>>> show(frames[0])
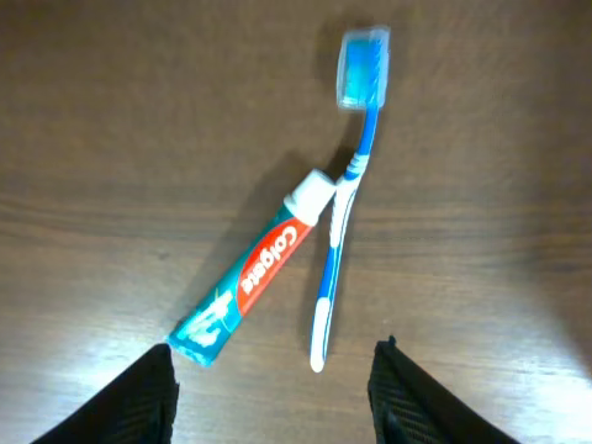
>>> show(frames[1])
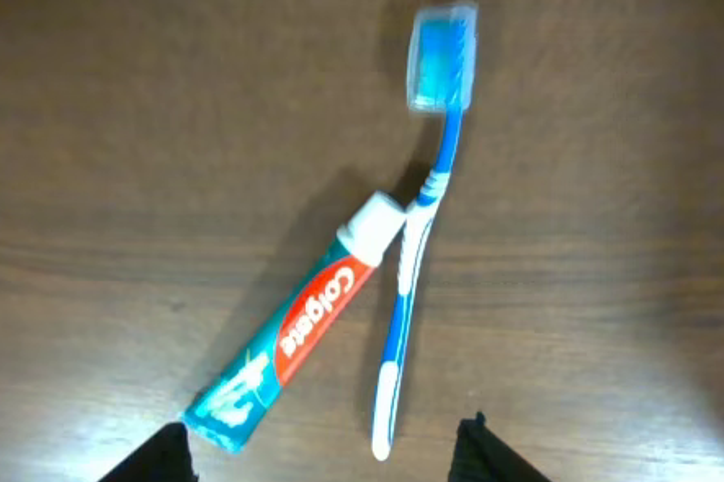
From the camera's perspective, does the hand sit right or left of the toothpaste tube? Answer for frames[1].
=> right
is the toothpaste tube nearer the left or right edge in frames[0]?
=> left
